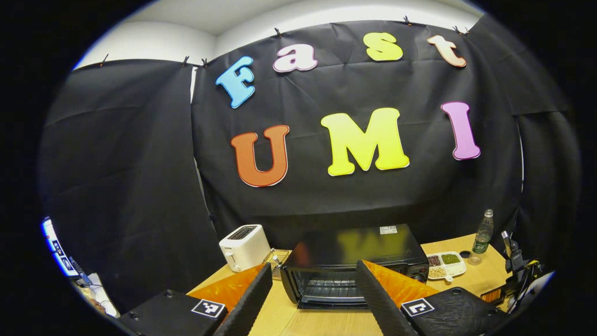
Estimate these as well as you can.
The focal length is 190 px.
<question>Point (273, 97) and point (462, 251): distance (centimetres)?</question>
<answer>~111.2 centimetres</answer>
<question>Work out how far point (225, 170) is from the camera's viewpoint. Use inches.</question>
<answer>~35.6 inches</answer>
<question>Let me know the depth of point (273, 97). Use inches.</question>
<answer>~33.0 inches</answer>
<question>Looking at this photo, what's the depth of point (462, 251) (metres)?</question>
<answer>~0.389 metres</answer>
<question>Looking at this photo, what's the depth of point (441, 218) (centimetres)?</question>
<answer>~59.0 centimetres</answer>
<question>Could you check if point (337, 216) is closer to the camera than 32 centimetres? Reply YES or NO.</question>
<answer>NO</answer>
